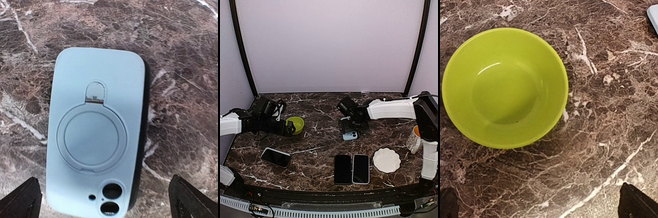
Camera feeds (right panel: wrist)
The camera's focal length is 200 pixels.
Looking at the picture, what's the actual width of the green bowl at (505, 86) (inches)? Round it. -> ~4 in
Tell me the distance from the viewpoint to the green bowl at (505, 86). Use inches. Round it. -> ~8 in
